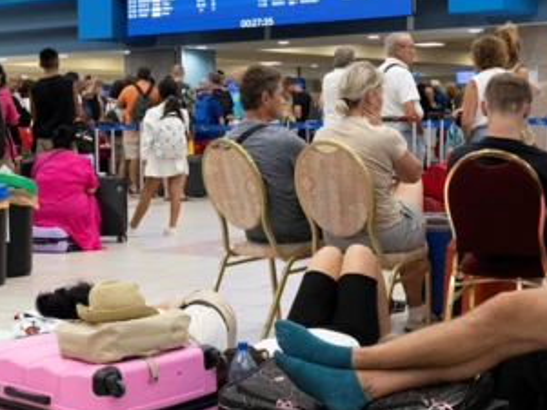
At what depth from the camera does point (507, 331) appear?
8.85 feet

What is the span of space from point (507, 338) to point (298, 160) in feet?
5.48

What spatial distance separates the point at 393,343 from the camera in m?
2.82

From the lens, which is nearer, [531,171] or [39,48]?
[531,171]

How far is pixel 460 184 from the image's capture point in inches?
146

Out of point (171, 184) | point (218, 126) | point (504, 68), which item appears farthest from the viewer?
point (218, 126)

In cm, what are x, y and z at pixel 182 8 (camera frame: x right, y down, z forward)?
(-140, -305, 1584)

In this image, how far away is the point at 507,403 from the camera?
2878 mm

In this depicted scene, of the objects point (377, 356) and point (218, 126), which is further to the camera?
point (218, 126)

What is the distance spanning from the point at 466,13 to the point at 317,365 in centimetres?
1233

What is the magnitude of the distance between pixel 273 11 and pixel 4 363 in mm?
12129

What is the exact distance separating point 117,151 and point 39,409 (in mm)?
12295

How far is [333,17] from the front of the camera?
46.5ft

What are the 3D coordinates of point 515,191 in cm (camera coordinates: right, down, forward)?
(85, -5, 361)

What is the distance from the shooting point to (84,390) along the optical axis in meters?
3.07

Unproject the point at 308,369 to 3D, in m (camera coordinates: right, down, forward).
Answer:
(0.09, 0.45, 2.82)

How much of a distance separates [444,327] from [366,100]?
5.93 feet

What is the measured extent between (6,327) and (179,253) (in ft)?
10.2

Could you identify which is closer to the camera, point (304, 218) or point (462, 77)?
point (304, 218)

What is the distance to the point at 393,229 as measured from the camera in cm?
425

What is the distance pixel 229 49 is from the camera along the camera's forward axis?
20.4 metres

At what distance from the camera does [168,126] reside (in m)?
9.43

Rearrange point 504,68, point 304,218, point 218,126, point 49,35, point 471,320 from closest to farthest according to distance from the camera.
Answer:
1. point 471,320
2. point 304,218
3. point 504,68
4. point 218,126
5. point 49,35
